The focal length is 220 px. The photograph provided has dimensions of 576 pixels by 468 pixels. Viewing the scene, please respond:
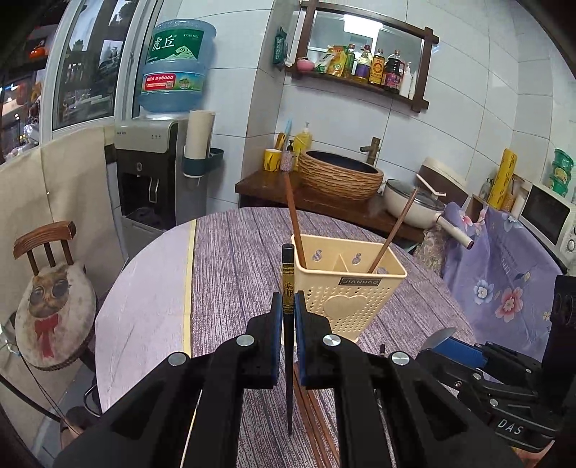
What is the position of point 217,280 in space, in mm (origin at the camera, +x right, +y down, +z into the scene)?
(-131, 71, 393)

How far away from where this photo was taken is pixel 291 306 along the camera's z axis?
0.11 metres

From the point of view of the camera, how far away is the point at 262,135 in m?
0.97

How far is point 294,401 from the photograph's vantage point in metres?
0.23

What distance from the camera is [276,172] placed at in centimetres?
107.3

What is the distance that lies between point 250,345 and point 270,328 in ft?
0.05

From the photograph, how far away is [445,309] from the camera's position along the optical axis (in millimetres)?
423

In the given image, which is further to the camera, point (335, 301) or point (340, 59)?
point (340, 59)

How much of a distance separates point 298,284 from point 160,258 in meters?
0.32

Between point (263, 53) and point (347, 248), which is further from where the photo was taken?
point (263, 53)

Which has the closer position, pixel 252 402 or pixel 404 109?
pixel 252 402

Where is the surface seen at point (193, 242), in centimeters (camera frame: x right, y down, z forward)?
(-21.4, 0.2, 46.6)

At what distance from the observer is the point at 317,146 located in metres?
1.13

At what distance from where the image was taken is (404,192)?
2.491 feet

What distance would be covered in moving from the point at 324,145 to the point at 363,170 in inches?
10.60

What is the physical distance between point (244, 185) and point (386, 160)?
788mm

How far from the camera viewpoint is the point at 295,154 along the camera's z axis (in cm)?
105.6

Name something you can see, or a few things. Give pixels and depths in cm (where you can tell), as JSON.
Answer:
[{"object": "woven basin", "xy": [340, 173], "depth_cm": 77.0}, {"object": "cream perforated utensil holder", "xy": [347, 284], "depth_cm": 23.9}, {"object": "owl cushion", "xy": [54, 306]}, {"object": "black chopstick", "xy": [287, 288]}, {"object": "water dispenser", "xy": [155, 173]}, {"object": "pan", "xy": [414, 205]}]
